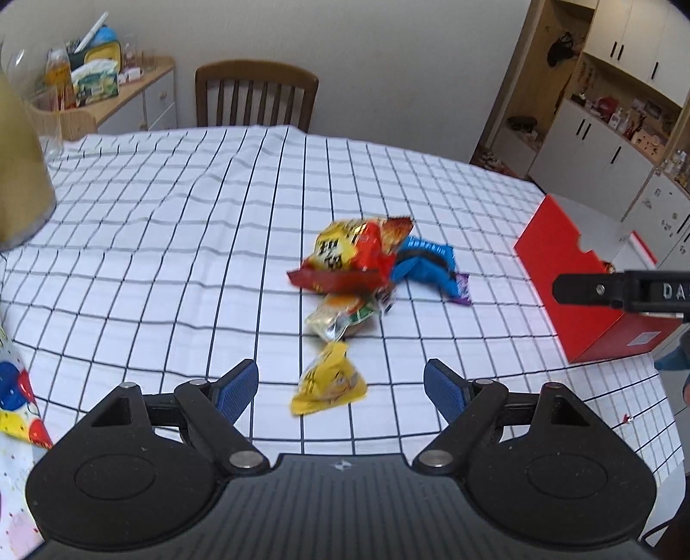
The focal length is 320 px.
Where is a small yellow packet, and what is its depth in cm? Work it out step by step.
Pixel: (331, 381)
Edges: (294, 395), (353, 366)
Apparent span = sqrt((353 - 294)^2 + (395 - 366)^2) = 66 px
Physical span: about 4.8 cm
Depth = focal length * physical span / apparent span = 320 * 4.8 / 66 = 23.3 cm
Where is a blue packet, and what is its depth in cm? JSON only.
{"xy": [422, 261], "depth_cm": 31.4}
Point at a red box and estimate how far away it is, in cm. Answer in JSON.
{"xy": [590, 333], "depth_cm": 27.8}
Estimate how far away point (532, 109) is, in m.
2.320
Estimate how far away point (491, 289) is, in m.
0.360
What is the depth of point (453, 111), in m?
1.113
